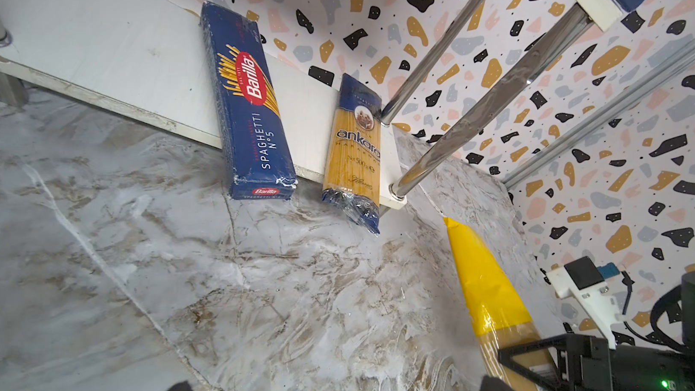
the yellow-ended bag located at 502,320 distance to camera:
36.5 centimetres
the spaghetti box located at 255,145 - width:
6.7 centimetres
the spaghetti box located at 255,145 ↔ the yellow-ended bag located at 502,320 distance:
35.6 centimetres
